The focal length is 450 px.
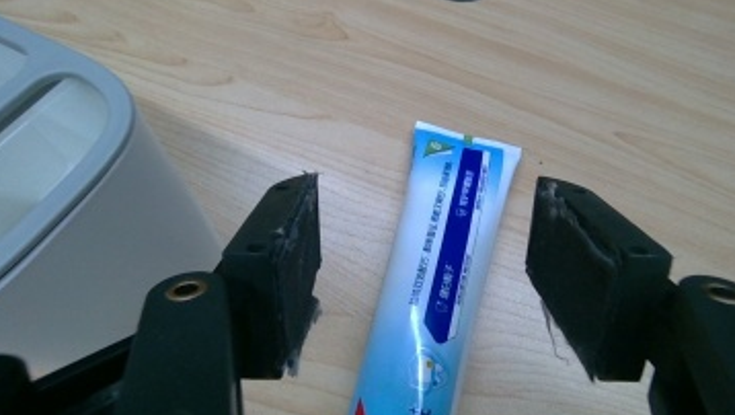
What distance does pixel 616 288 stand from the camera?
6.9cm

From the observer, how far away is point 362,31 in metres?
0.285

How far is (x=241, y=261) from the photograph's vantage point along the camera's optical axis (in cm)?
7.2

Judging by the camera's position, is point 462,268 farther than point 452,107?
No

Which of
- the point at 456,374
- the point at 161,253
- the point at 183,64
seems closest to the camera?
the point at 161,253

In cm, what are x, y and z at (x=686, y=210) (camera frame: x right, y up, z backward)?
(16.9, -0.2, -22.6)

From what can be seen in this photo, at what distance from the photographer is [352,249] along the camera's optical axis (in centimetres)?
21.8

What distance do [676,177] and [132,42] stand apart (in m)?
0.331

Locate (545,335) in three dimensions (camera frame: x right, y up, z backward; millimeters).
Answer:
(80, -58, -199)

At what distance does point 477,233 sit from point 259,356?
0.140m

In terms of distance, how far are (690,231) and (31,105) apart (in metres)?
0.277

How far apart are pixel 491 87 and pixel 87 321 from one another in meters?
0.230

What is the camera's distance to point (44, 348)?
0.122m

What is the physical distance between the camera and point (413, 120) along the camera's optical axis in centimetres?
25.3

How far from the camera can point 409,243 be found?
19.2 cm

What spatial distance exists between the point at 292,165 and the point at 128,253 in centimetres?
11.9

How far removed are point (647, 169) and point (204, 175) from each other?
24.0 centimetres

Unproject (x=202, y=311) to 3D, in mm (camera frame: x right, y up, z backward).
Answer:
(-23, -15, -64)

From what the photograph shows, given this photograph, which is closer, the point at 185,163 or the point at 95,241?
the point at 95,241

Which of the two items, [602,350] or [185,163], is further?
[185,163]

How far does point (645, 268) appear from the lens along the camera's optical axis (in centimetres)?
6.7

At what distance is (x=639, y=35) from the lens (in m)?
0.284

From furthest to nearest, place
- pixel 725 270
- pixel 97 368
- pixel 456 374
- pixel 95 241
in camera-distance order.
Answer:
pixel 725 270
pixel 456 374
pixel 95 241
pixel 97 368
